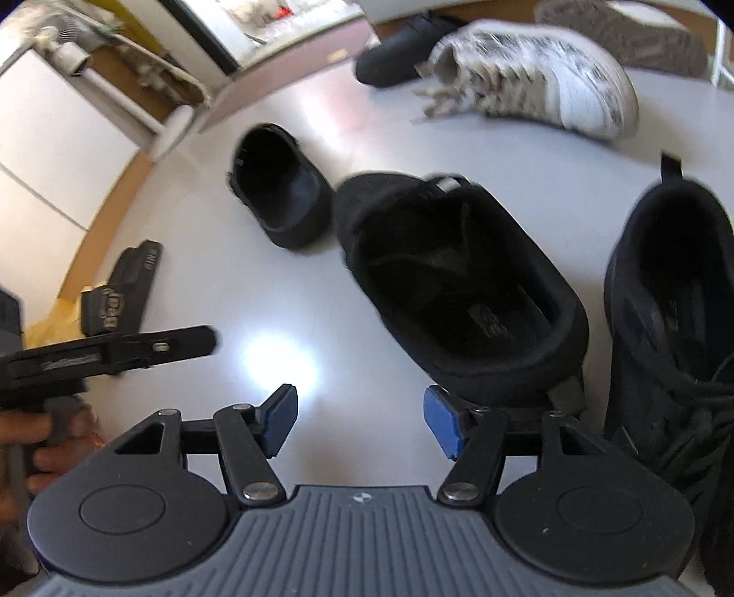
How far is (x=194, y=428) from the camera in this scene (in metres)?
0.081

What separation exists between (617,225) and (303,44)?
1.103m

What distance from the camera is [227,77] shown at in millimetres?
1036

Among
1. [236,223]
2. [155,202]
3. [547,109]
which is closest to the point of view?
[547,109]

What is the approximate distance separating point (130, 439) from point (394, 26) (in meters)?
0.670

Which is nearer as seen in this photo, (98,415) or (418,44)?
(418,44)

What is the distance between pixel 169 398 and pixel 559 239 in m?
0.497

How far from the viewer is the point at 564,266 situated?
24.4 cm

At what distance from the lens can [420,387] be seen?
0.858ft

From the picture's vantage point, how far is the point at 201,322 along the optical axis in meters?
0.430

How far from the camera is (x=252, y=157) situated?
0.408m

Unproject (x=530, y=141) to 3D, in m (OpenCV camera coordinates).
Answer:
(0.181, -0.188, 0.309)

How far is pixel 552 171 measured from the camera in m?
0.281

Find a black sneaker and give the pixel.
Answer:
[464, 294]

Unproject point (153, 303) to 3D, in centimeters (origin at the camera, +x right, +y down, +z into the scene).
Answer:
(-38.1, -1.7, 52.8)

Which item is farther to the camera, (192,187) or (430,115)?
(192,187)

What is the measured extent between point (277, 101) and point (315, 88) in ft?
0.389

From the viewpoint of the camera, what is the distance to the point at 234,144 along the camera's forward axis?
659mm
